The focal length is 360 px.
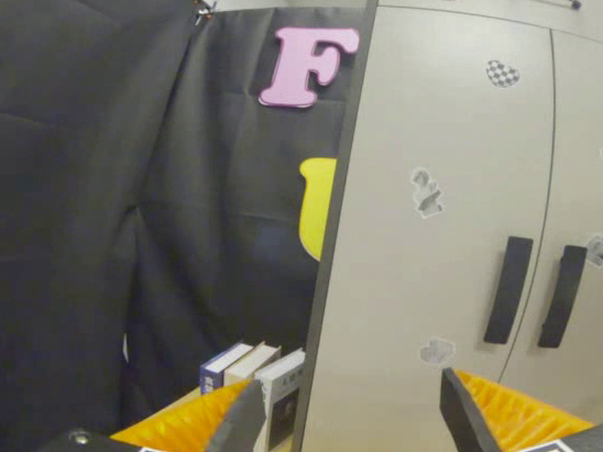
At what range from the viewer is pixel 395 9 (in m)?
0.418

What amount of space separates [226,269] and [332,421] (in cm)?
65.4

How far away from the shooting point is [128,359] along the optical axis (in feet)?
3.543

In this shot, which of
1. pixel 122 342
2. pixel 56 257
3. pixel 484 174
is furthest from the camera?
pixel 122 342

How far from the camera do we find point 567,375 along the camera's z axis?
353 mm

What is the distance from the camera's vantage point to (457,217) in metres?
0.405

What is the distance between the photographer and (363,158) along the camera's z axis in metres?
0.441

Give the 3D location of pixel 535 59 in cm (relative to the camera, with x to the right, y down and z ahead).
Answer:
(31.6, -26.0, 35.3)

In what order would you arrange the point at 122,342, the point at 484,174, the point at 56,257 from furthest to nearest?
1. the point at 122,342
2. the point at 56,257
3. the point at 484,174

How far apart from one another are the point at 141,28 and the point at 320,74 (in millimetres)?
647

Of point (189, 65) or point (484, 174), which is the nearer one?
point (484, 174)

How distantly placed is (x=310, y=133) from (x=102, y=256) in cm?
74.0

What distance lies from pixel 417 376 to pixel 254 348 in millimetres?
368

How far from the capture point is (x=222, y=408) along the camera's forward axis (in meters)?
0.125

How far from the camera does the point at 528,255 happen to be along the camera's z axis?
0.341m

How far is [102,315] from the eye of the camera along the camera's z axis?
0.909 meters

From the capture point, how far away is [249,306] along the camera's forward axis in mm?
1018

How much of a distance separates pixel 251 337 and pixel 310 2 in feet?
9.278

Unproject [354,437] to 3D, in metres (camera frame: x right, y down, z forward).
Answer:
(0.070, 0.383, 0.461)

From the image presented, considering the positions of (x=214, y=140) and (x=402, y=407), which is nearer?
(x=402, y=407)

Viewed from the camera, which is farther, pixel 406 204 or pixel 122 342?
pixel 122 342

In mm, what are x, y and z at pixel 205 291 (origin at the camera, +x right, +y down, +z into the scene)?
(-301, 232, 1047)

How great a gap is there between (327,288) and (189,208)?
0.693 m
